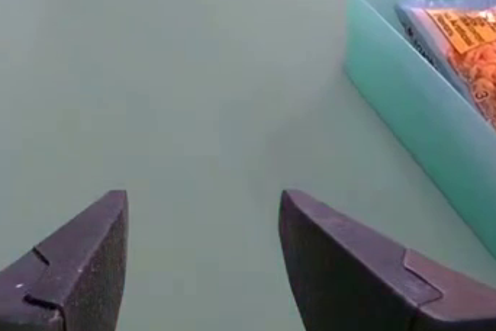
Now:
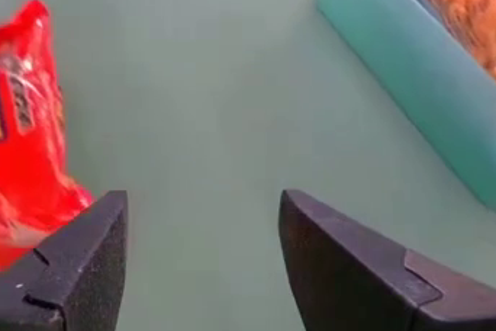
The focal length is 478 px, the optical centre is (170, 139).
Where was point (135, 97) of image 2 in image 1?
[168, 157]
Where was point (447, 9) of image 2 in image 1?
[475, 84]
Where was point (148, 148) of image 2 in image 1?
[180, 208]
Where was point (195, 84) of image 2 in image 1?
[226, 146]
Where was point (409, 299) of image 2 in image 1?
on the gripper
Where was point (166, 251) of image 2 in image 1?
[195, 313]
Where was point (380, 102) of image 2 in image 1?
[408, 170]
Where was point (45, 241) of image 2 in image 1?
on the gripper
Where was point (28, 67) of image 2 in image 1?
moved
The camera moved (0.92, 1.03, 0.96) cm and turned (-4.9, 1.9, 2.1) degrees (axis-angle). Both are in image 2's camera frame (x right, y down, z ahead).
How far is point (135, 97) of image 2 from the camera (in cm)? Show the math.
Match in image 1: (168, 157)
Lens distortion: small
Corrected for the turn = (168, 157) rotated by (4.9, -1.9, -2.1) degrees = (152, 116)
Disparity in y = 116 - 97 = 19 px
Pixels from centre = 116 - 139 = -23 px
Depth = (focal length * move down - pixels from centre * move ahead) / disparity = (478 * 1.03 - (-23) * 0.96) / 19 = (492.34 - (-22.08)) / 19 = 514.42 / 19 = 27.1 cm
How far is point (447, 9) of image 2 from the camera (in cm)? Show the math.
Match in image 1: (475, 84)
Lens distortion: small
Corrected for the turn = (475, 84) rotated by (4.9, -1.9, -2.1) degrees = (454, 33)
Disparity in y = 33 - 9 = 24 px
Pixels from centre = 33 - 139 = -106 px
Depth = (focal length * move down - pixels from centre * move ahead) / disparity = (478 * 1.03 - (-106) * 0.96) / 24 = (492.34 - (-101.76)) / 24 = 594.1 / 24 = 24.8 cm
